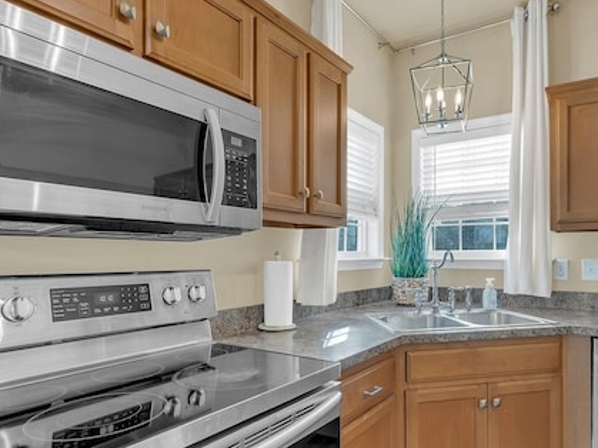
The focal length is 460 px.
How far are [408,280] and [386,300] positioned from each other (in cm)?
35

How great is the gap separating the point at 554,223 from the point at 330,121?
135 cm

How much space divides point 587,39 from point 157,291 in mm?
2709

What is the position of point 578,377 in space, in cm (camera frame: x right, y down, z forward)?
(129, 71, 197)

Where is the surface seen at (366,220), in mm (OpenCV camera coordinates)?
(456, -21, 3051)

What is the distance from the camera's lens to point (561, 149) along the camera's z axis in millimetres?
2336

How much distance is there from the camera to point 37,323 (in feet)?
4.09

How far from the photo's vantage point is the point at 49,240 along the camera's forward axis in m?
1.38

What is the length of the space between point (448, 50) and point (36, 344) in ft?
9.63

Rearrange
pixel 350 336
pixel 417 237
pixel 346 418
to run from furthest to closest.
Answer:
pixel 417 237 > pixel 350 336 > pixel 346 418

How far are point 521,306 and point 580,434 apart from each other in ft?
2.70

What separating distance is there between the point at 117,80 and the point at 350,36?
2.02 meters

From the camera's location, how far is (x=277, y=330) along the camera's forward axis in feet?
6.40

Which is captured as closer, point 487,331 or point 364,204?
point 487,331

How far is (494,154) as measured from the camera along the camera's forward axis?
114 inches

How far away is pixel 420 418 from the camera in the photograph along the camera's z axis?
1906 millimetres

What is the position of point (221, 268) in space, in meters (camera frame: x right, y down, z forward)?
(-0.30, 0.19, 1.91)

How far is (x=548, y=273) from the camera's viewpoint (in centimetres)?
247

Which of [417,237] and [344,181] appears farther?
[417,237]

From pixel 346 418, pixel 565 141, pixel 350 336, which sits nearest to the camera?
pixel 346 418

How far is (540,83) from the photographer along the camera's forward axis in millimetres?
2561

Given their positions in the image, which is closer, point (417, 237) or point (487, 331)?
point (487, 331)

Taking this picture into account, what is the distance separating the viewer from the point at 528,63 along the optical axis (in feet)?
8.57
